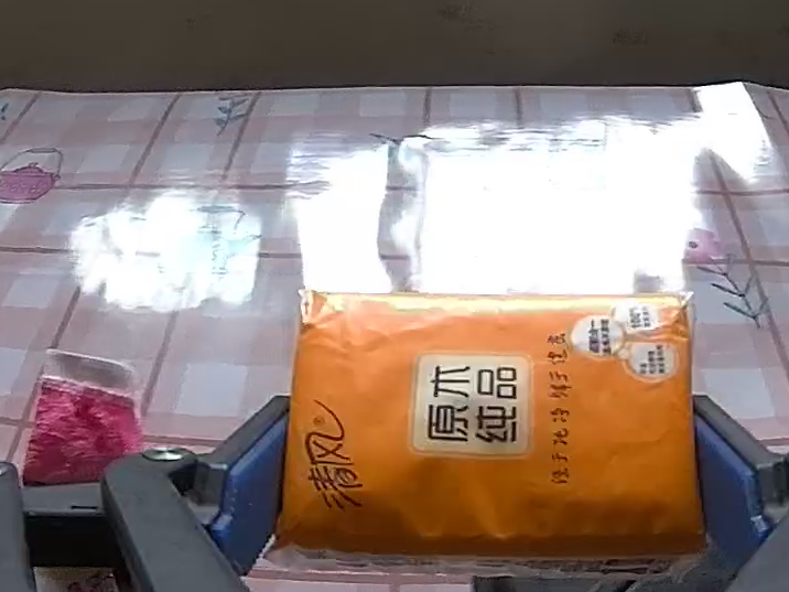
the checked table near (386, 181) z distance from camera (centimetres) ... 52
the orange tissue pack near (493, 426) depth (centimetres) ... 13
